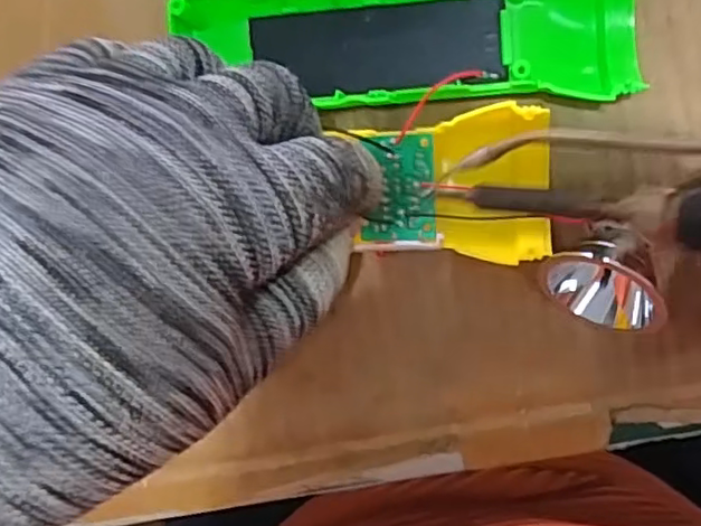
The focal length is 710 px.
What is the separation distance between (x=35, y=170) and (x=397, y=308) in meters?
0.139

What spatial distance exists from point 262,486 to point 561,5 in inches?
8.14

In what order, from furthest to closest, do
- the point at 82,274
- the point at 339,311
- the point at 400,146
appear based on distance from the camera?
1. the point at 339,311
2. the point at 400,146
3. the point at 82,274

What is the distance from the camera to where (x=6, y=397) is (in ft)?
0.498

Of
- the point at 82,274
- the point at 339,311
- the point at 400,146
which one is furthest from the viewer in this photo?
the point at 339,311

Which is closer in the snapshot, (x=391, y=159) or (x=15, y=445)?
(x=15, y=445)

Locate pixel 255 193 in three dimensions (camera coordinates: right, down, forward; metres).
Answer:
(-0.020, -0.015, 0.160)

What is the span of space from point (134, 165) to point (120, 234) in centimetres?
1.4

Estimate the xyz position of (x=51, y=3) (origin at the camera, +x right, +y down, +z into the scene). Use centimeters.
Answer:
(-11.0, -9.7, 28.1)

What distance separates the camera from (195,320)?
0.154 metres

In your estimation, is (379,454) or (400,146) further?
(379,454)

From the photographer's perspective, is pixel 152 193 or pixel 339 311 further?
pixel 339 311

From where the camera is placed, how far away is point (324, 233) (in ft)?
0.583

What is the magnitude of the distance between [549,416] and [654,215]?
0.104 m

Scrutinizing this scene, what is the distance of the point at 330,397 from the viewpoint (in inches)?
10.62

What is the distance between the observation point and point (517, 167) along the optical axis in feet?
0.811

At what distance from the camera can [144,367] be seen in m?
0.153

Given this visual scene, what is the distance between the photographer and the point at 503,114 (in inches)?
9.09

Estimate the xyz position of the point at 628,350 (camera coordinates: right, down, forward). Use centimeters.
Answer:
(10.3, 3.2, 25.0)

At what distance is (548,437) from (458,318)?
0.187ft

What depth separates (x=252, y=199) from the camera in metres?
0.159

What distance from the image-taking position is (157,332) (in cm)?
15.1

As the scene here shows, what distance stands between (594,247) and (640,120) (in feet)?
0.178
